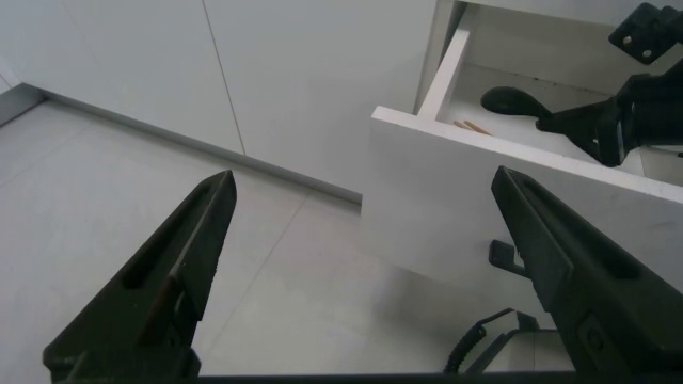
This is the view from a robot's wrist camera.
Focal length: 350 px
Query: Which object, the spot at x=426, y=158 or the spot at x=82, y=159, has more distance to the camera?
1. the spot at x=82, y=159
2. the spot at x=426, y=158
Result: 1
Query: What's the depth of the spot at x=417, y=280 in this frame?
1. 28 inches
2. 121 inches
3. 58 inches
Result: 1
Query: What distance is the spot at x=244, y=362 from the camera at?
1. 25 inches
2. 54 inches
Result: 1
Query: Find the distance between the spot at x=388, y=171 and the camera.
1. 35 inches
2. 12 inches
3. 21 inches
Result: 2
Query: Check whether the distance from the camera to the spot at x=174, y=20 exceeds 14 inches.
1. No
2. Yes
Result: 2
